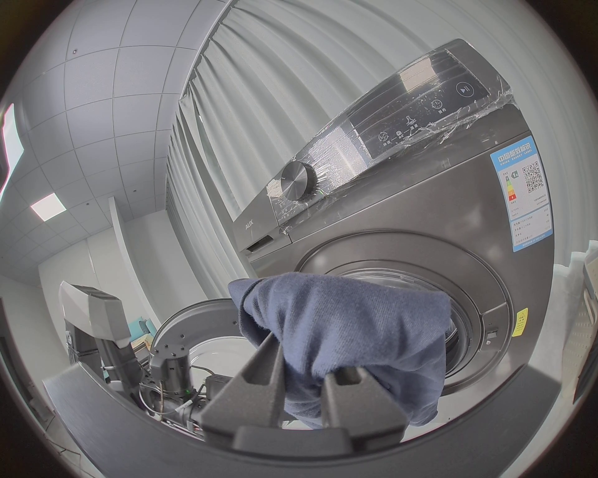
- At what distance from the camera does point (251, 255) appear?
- about 43 cm
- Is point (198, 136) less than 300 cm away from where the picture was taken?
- yep
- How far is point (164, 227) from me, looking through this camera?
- about 337 cm
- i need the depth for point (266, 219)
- about 32 cm
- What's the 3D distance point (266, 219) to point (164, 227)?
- about 456 cm
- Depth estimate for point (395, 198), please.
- about 17 cm
